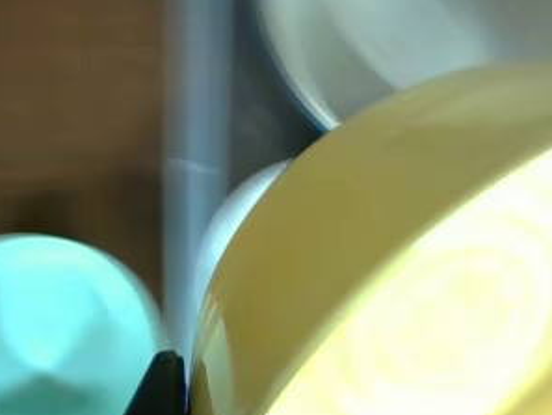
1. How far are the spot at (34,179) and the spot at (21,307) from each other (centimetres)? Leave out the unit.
6.8
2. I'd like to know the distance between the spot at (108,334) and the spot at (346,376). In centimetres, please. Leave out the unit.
22.6
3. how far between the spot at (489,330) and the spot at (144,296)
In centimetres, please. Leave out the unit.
23.3
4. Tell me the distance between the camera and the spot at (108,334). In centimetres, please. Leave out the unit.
32.3
